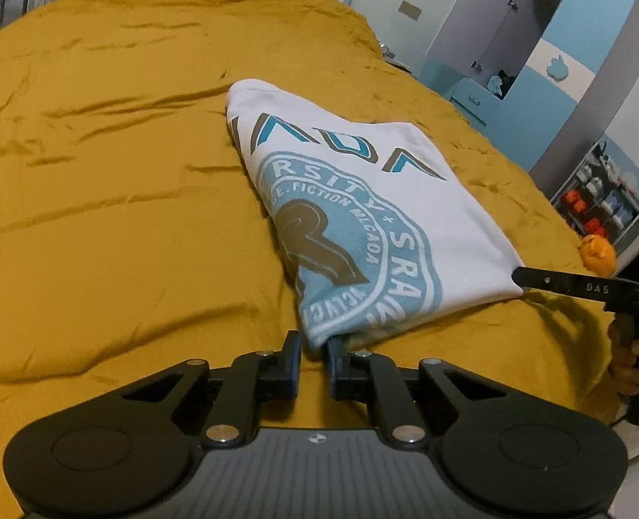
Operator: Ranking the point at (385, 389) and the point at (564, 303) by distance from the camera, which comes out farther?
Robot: the point at (564, 303)
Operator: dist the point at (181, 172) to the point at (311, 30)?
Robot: 135 centimeters
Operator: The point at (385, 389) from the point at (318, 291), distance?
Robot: 10 centimeters
